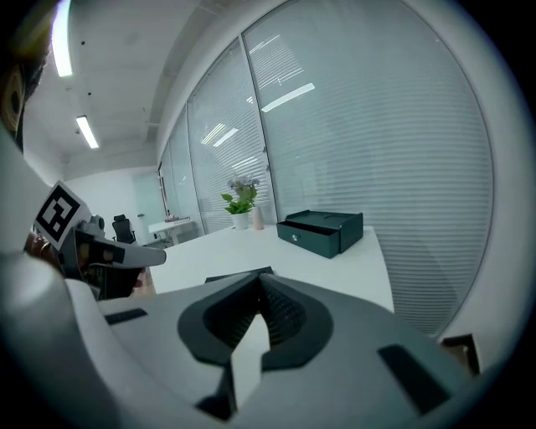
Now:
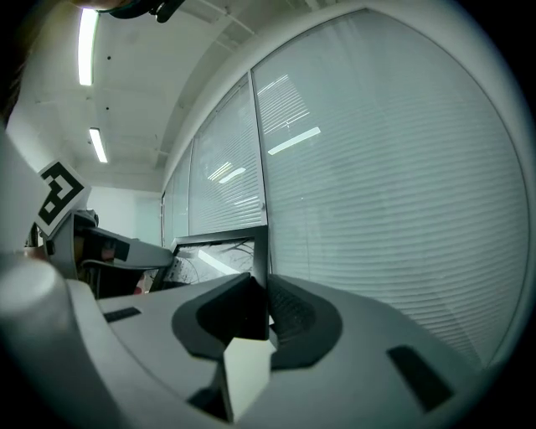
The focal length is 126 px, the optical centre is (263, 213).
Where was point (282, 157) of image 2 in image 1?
[277, 113]
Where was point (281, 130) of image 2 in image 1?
[275, 87]
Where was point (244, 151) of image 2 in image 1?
[243, 108]
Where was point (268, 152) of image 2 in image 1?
[262, 109]
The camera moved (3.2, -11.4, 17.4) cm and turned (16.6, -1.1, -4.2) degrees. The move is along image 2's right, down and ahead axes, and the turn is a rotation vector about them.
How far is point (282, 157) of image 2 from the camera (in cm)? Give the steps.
Match in image 1: (277, 113)
Lens distortion: too large to triangulate
Depth by eye ~ 51.3 cm
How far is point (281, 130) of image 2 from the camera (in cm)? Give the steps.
Match in image 1: (275, 87)
Lens distortion: too large to triangulate
Depth by eye ~ 51.9 cm
